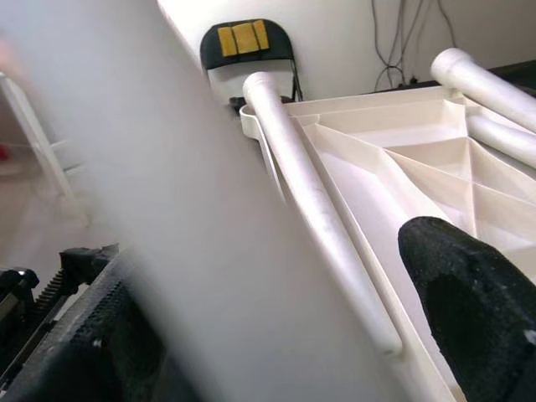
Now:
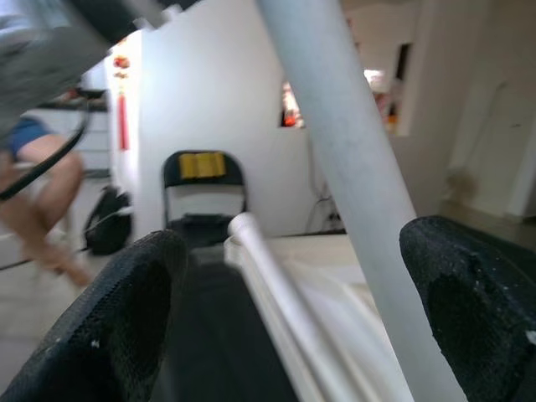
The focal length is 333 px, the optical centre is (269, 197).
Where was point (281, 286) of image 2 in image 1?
[291, 152]
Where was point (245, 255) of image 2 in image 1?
[258, 125]
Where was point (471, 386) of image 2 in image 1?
on the gripper
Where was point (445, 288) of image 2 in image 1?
on the gripper
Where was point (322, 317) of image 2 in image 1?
[342, 189]
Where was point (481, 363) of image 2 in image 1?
on the gripper
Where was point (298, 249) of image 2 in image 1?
[328, 112]
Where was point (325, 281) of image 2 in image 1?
[357, 147]
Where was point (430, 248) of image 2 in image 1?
on the gripper
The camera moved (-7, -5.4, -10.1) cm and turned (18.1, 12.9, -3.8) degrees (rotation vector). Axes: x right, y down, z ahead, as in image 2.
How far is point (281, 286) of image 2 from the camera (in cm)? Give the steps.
Match in image 1: (291, 152)
Lens distortion: small
Without the rotation = (291, 152) rotated by (-18.1, -12.9, 3.8) degrees = (214, 258)
Shift in x = 214 - 281 = -67 px
Pixels from centre = 214 - 269 = -55 px
Depth = (focal length × move right - pixels from centre × move ahead) / shift = (333 × (-7) - (-55) × (-10.1)) / (-67) = (-2331 - 555.5) / (-67) = -2886.5 / (-67) = 43.1 cm
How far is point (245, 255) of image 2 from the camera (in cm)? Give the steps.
Match in image 1: (258, 125)
Lens distortion: small
Without the rotation = (258, 125) rotated by (-18.1, -12.9, 3.8) degrees = (183, 228)
Shift in x = 183 - 245 = -62 px
Pixels from centre = 183 - 269 = -86 px
Depth = (focal length × move right - pixels from centre × move ahead) / shift = (333 × (-7) - (-86) × (-10.1)) / (-62) = (-2331 - 868.6) / (-62) = -3199.6 / (-62) = 51.6 cm
